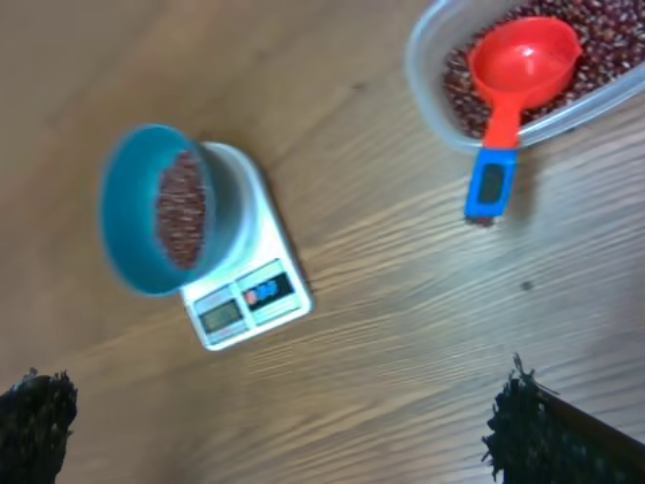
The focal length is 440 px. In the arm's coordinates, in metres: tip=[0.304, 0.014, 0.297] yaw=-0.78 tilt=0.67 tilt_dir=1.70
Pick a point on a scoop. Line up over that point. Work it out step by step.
Scoop: at (526, 54)
Where the gripper would land: (490, 272)
Gap right in the picture ≈ 0.026 m
Gap up in the picture ≈ 0.160 m
Picture right, in the arm's axes = (cos(yaw), sin(yaw)) = (cos(-0.78), sin(-0.78)) = (0.711, -0.703)
Picture up, in the arm's axes = (-sin(yaw), cos(yaw)) = (0.703, 0.711)
Move = gap right * picture right + gap up * picture up = 0.026 * (0.711, -0.703) + 0.160 * (0.703, 0.711) = (0.131, 0.095) m
Goal = tip + move = (0.304, 0.014) + (0.131, 0.095) = (0.435, 0.109) m
Distance to move = sqrt(0.131^2 + 0.095^2) = 0.162 m
Lined up before the move (within 0.02 m)? 0.162 >= 0.02, so no
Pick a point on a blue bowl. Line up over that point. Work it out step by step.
Blue bowl: at (147, 152)
Where the gripper would land: (490, 272)
Gap right in the picture ≈ -0.330 m
Gap up in the picture ≈ 0.116 m
Picture right, in the arm's axes = (cos(yaw), sin(yaw)) = (cos(-0.78), sin(-0.78)) = (0.711, -0.703)
Picture up, in the arm's axes = (-sin(yaw), cos(yaw)) = (0.703, 0.711)
Move = gap right * picture right + gap up * picture up = -0.330 * (0.711, -0.703) + 0.116 * (0.703, 0.711) = (-0.153, 0.314) m
Goal = tip + move = (0.304, 0.014) + (-0.153, 0.314) = (0.151, 0.328) m
Distance to move = sqrt((-0.153)^2 + 0.314^2) = 0.349 m
Lined up before the move (within 0.02 m)? 0.349 >= 0.02, so no
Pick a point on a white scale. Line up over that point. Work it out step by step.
White scale: at (247, 296)
Where the gripper would land: (490, 272)
Gap right in the picture ≈ -0.237 m
Gap up in the picture ≈ -0.039 m
Picture right, in the arm's axes = (cos(yaw), sin(yaw)) = (cos(-0.78), sin(-0.78)) = (0.711, -0.703)
Picture up, in the arm's axes = (-sin(yaw), cos(yaw)) = (0.703, 0.711)
Move = gap right * picture right + gap up * picture up = -0.237 * (0.711, -0.703) + (-0.039) * (0.703, 0.711) = (-0.196, 0.139) m
Goal = tip + move = (0.304, 0.014) + (-0.196, 0.139) = (0.108, 0.153) m
Distance to move = sqrt((-0.196)^2 + 0.139^2) = 0.240 m
Lined up before the move (within 0.02 m)? 0.240 >= 0.02, so no
